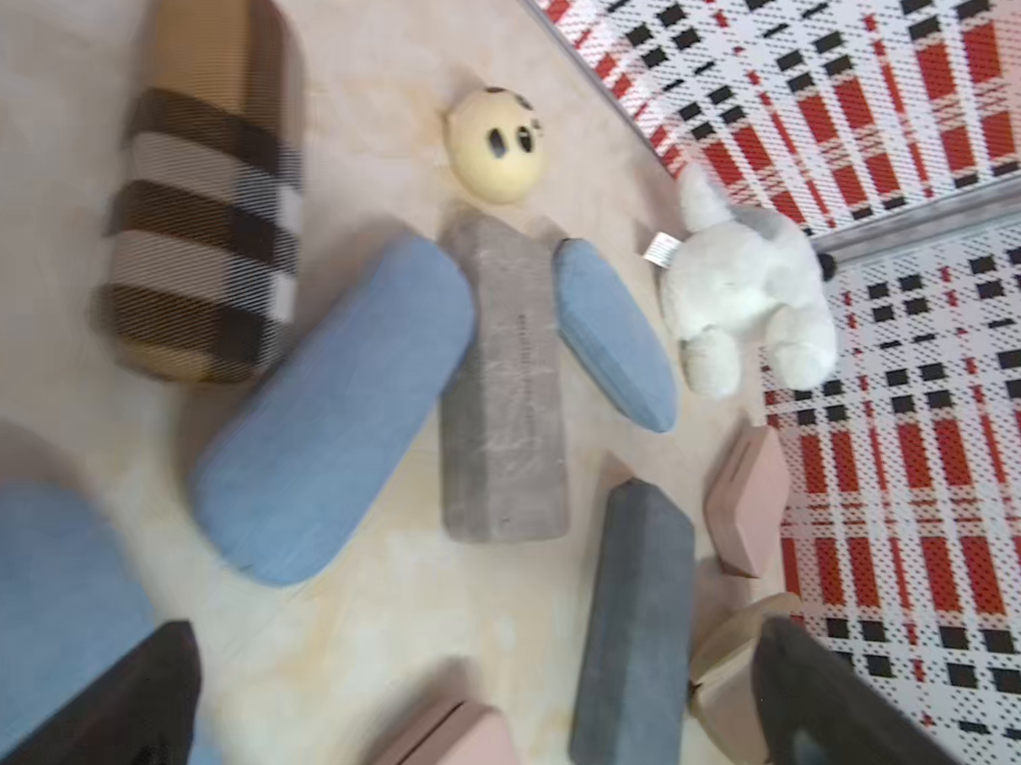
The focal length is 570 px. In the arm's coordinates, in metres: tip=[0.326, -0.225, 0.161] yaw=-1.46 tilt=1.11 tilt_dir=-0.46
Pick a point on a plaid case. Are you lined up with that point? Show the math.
Plaid case: at (197, 296)
Where the gripper would land if it went straight down: (149, 613)
Offset right in the picture ≈ -0.017 m, after correcting for the viewing angle (in raw pixels, the point is right of the landing spot)
Offset up in the picture ≈ 0.088 m
Picture right, in the arm's axes = (cos(yaw), sin(yaw)) = (cos(-1.46), sin(-1.46)) = (0.111, -0.994)
Picture up, in the arm's axes = (-sin(yaw), cos(yaw)) = (0.994, 0.111)
Move = offset right * picture right + offset up * picture up = -0.017 * (0.111, -0.994) + 0.088 * (0.994, 0.111) = (0.086, 0.027) m
New position = tip + move = (0.326, -0.225) + (0.086, 0.027) = (0.412, -0.198) m
Length of the move = sqrt(0.086^2 + 0.027^2) = 0.090 m
Lined up (within 0.02 m)? 0.090 >= 0.02, so no
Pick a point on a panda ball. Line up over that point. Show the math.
Panda ball: at (495, 131)
Where the gripper would land if it went straight down: (149, 613)
Offset right in the picture ≈ 0.128 m
Offset up in the picture ≈ 0.235 m
Picture right, in the arm's axes = (cos(yaw), sin(yaw)) = (cos(-1.46), sin(-1.46)) = (0.111, -0.994)
Picture up, in the arm's axes = (-sin(yaw), cos(yaw)) = (0.994, 0.111)
Move = offset right * picture right + offset up * picture up = 0.128 * (0.111, -0.994) + 0.235 * (0.994, 0.111) = (0.248, -0.101) m
New position = tip + move = (0.326, -0.225) + (0.248, -0.101) = (0.574, -0.326) m
Length of the move = sqrt(0.248^2 + (-0.101)^2) = 0.268 m
Lined up already (within 0.02 m)? 0.268 >= 0.02, so no
